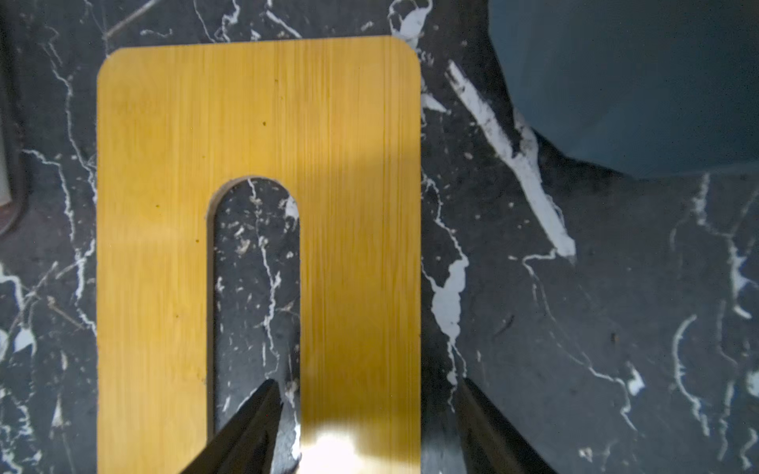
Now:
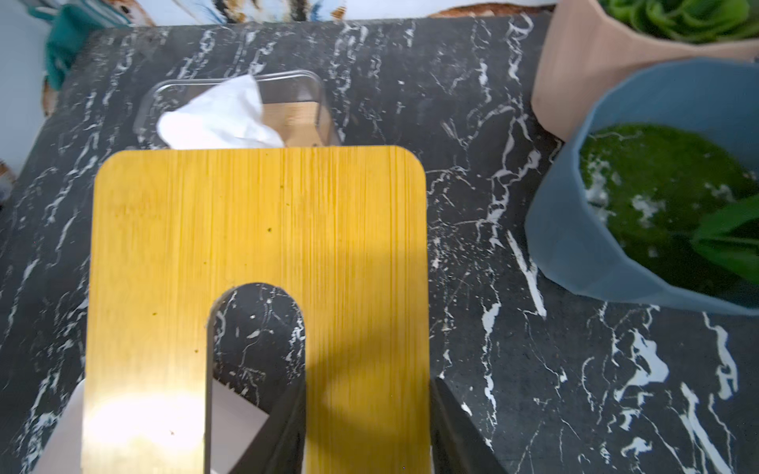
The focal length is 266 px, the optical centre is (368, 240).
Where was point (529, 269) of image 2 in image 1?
[518, 149]
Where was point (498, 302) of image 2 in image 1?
[462, 256]
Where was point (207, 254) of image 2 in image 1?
moved
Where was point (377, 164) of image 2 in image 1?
moved
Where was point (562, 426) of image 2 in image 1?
out of view
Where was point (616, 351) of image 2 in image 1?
[738, 285]
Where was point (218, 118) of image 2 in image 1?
out of view
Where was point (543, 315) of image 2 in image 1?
[570, 254]
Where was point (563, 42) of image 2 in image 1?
out of view
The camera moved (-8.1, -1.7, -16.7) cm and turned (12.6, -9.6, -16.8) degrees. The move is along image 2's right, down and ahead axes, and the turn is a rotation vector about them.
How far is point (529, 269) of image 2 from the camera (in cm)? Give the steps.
Same point in image 1: (518, 149)
Lens distortion: small
Without the rotation = (518, 149) rotated by (-12.6, 9.6, 16.8) degrees = (590, 260)
Disparity in x = 590 - 529 = 61 px
Pixels from centre = 590 - 368 = 222 px
Depth = (focal length * move right - pixels from centre * move ahead) / disparity = (266 * (-8.1) - 222 * (-16.7)) / 61 = (-2154.6 - (-3707.4)) / 61 = 1552.8 / 61 = 25.5 cm
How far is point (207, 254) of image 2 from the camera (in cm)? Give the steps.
Same point in image 1: it moved, so can't triangulate
Depth ~ 9.2 cm
